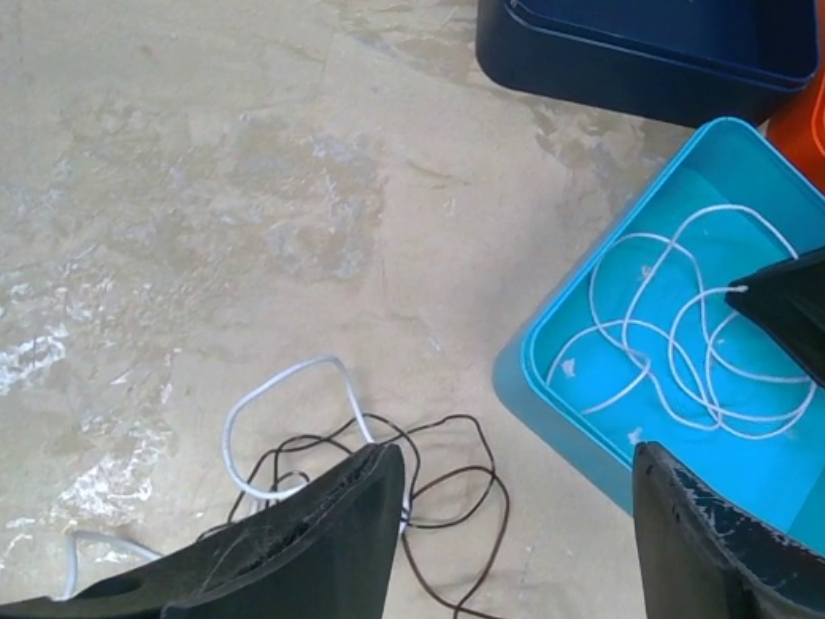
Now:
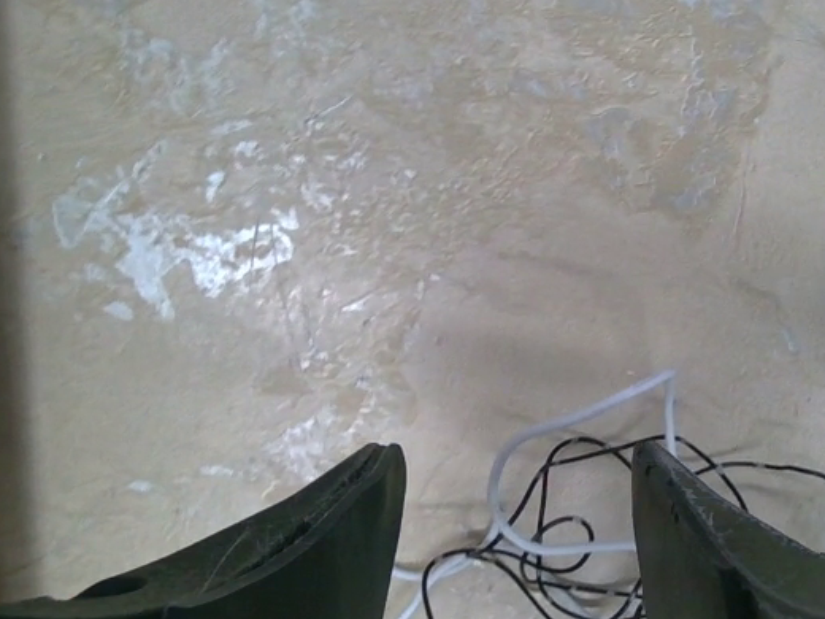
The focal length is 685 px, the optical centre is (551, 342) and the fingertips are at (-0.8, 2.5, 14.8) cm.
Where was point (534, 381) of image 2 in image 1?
[262, 406]
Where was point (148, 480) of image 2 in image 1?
out of view
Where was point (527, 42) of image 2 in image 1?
[216, 193]
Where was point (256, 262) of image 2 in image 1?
[36, 364]
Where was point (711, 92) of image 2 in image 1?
[346, 204]
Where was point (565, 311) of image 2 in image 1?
[276, 355]
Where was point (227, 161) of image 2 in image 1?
[5, 300]
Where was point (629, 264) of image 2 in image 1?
[314, 316]
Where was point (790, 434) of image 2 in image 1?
[452, 404]
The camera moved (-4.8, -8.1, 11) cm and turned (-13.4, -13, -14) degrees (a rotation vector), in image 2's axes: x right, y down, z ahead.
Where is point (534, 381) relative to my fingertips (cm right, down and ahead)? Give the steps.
Match in image 1: (262, 406)
Lens distortion: small
Corrected for the turn = (262, 406) rotated by (13.4, 13, 14) degrees = (441, 197)
Parallax in y = 197 - 381 = -184 px
Pixels from centre = 197 - 342 = -145 px
Depth = (focal length * move down - pixels from centre * move ahead) / parallax = (685 * (-8.1) - (-145) * 11) / (-184) = (-5548.5 - (-1595)) / (-184) = -3953.5 / (-184) = 21.5 cm
Right of the camera = (x - centre x) * depth / focal length = (534 - 551) * 21.5 / 685 = -0.5 cm
Down from the camera = (y - centre y) * depth / focal length = (381 - 342) * 21.5 / 685 = 1.2 cm
From the fingertips = (right, down, depth) - fingertips = (-0.5, 1.2, 21.5) - (-0.8, 2.5, 14.8) = (0.3, -1.3, 6.7) cm
Between the fingers? no
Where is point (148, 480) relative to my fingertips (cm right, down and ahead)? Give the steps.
Match in image 1: out of view, so can't triangulate
Estimated depth ~ 20.4 cm
Right of the camera ~ -12.2 cm
Down from the camera ~ 4.1 cm
From the fingertips = (right, down, depth) - fingertips = (-12.2, 4.1, 20.4) - (-0.8, 2.5, 14.8) = (-11.4, 1.6, 5.6) cm
Between the fingers? no
